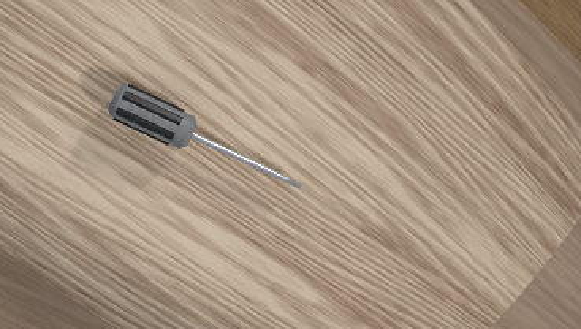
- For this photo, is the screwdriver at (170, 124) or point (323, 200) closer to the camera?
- The screwdriver at (170, 124)
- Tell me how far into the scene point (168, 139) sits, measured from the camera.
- About 30.4 cm
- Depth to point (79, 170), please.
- About 31.8 cm
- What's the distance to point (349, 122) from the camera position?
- About 34.4 cm
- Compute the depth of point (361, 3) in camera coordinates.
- About 32.4 cm
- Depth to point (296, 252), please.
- About 36.4 cm
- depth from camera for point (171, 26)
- About 30.4 cm
